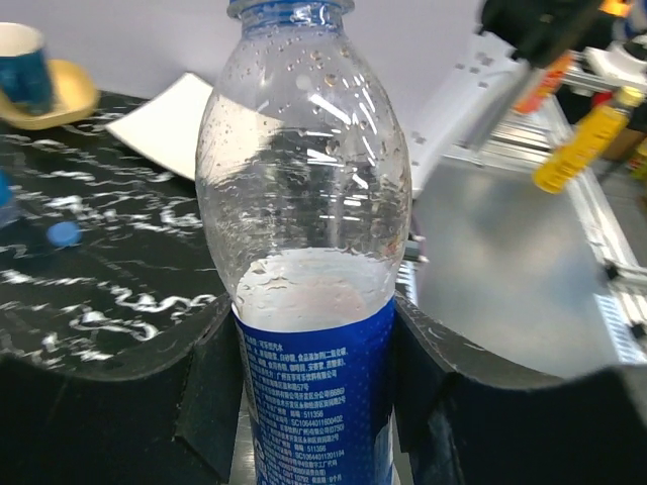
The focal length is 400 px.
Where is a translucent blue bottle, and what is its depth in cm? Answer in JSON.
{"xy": [304, 174], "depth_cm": 8.8}
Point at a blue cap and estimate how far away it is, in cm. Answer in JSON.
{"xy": [64, 234], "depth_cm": 51.7}
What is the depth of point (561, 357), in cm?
58.7
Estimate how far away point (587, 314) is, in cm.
64.4
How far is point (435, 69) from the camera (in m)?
0.72
